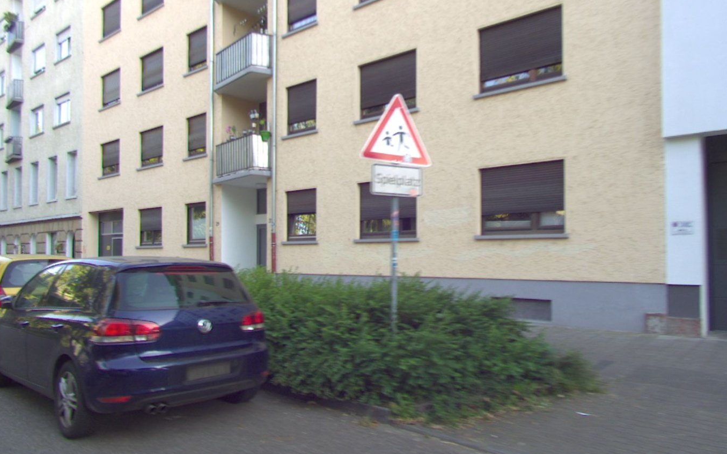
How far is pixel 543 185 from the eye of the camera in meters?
9.68

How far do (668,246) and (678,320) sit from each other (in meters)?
1.12

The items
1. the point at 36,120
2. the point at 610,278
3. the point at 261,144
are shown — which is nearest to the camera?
the point at 610,278

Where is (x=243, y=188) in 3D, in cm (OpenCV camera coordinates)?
(-370, -114, 1682)

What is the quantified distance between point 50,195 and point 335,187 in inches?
734

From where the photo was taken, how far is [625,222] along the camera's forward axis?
8.59 m

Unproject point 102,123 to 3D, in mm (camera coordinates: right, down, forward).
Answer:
(-10398, -4023, 21859)

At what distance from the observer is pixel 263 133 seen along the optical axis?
1719cm

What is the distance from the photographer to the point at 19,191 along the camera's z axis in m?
28.6

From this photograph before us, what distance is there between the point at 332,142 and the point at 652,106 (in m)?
7.14

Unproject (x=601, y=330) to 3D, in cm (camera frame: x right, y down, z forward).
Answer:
(395, 168, 868)

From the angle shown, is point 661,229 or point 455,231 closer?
point 661,229

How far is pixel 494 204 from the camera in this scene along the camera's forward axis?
33.7 ft

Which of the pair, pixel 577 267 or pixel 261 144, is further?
pixel 261 144

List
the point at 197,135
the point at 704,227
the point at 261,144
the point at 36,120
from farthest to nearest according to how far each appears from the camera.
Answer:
the point at 36,120 > the point at 197,135 > the point at 261,144 > the point at 704,227

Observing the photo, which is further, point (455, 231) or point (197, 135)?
point (197, 135)

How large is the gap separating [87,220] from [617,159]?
68.1 feet

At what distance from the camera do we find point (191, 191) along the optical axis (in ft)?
56.6

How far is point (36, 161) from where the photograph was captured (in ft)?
87.1

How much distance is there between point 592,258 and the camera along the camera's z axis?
892 cm

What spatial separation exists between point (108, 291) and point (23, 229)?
27310 millimetres

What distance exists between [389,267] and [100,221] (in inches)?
624

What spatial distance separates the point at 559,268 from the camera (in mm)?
9293
